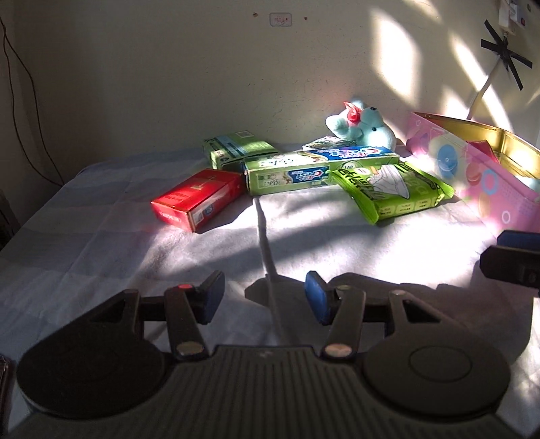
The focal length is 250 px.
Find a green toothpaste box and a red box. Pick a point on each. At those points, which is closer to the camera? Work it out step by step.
Green toothpaste box: pixel (299, 170), depth: about 26.6 cm
Red box: pixel (188, 206), depth: about 22.2 cm
Comparison: 22.2 < 26.6
Answer: red box
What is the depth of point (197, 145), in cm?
42.3
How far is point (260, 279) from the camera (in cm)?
17.9
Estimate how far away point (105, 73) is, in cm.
32.7
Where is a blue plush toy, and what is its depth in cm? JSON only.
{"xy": [360, 124], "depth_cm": 32.7}
